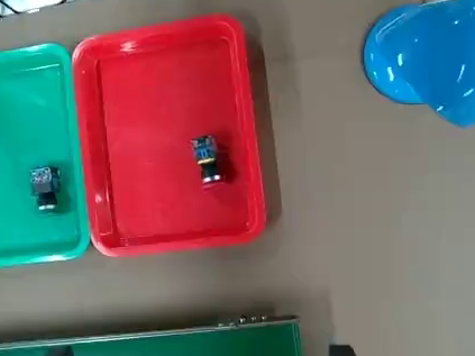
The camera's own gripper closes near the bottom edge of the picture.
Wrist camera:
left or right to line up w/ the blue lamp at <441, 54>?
Looks like right.
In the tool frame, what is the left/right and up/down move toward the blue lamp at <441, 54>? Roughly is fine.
Go 17 cm right and 14 cm up.
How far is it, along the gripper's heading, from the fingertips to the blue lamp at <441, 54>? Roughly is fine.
19 cm ahead.
